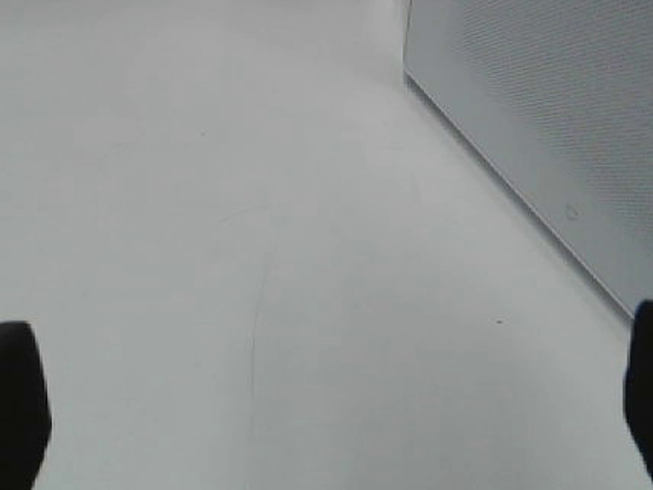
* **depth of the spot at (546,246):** 436 mm.
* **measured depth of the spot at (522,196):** 451 mm.
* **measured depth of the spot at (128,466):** 356 mm.
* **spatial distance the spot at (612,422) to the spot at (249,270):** 203 mm.
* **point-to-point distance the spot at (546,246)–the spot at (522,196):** 35 mm.
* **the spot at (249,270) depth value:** 424 mm.
